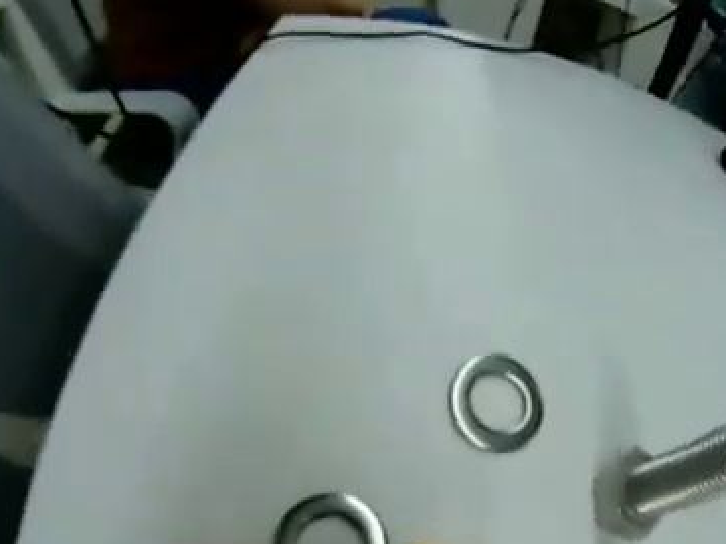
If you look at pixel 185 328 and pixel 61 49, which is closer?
pixel 185 328

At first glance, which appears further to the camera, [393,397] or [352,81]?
[352,81]

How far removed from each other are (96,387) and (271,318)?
0.244ft

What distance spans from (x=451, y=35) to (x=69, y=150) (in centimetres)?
32.4

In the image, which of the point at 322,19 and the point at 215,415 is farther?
the point at 322,19

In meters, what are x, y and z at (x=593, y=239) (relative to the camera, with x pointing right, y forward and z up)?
(0.119, 0.200, 0.022)

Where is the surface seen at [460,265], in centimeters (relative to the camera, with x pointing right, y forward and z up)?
(4.1, 18.0, 0.4)

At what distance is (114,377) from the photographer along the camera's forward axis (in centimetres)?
13.9

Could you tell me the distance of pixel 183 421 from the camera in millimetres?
131

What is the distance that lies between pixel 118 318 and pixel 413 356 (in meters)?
0.119

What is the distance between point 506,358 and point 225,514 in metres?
0.114

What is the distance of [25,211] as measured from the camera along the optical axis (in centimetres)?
16.9

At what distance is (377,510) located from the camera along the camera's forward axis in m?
0.118

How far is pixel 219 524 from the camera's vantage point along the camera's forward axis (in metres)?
0.111

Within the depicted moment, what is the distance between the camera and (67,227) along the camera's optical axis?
0.190 meters

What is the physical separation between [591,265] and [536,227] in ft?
0.107

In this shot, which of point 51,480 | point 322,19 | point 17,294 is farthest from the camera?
point 322,19

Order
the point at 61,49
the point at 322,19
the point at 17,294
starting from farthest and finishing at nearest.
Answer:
the point at 61,49 > the point at 322,19 > the point at 17,294

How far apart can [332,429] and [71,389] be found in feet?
0.340

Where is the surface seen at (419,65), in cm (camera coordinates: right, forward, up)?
(4.6, 29.9, 15.9)

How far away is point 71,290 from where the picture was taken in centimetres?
20.0

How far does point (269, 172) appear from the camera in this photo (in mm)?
210

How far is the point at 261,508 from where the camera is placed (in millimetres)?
116
